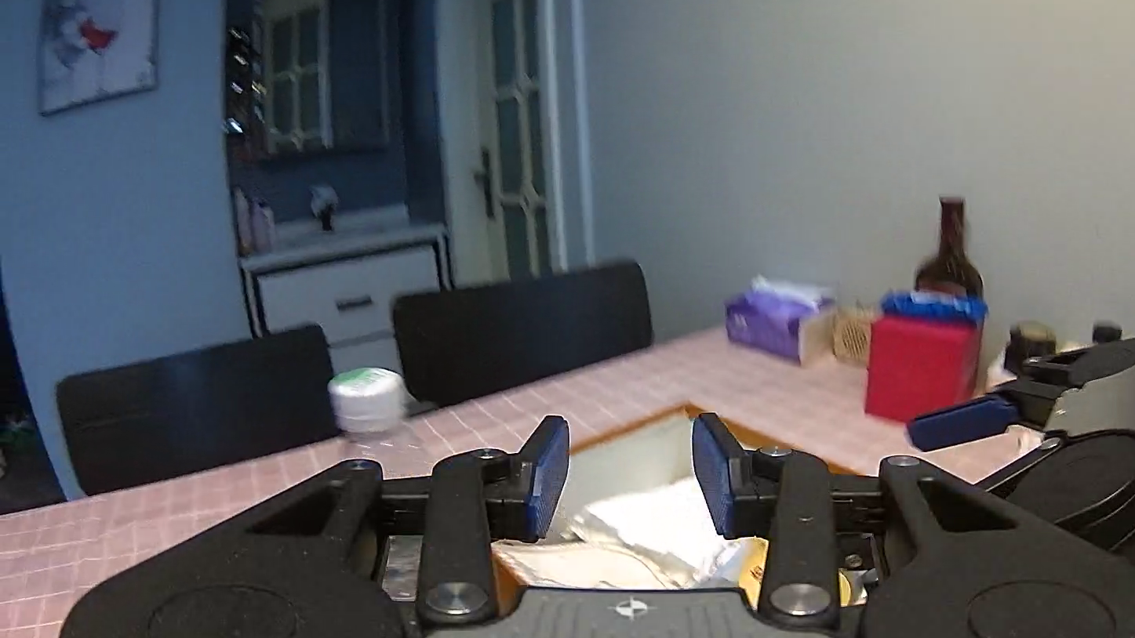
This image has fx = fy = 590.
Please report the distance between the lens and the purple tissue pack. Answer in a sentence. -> The distance between the lens and the purple tissue pack is 83.8 centimeters.
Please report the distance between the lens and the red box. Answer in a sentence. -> The distance between the lens and the red box is 58.8 centimeters.
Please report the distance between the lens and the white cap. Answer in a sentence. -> The distance between the lens and the white cap is 23.8 centimeters.
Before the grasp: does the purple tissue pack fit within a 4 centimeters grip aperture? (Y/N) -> N
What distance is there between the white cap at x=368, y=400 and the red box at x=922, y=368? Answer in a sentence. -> A straight line from the white cap at x=368, y=400 to the red box at x=922, y=368 would be 56.1 centimeters long.
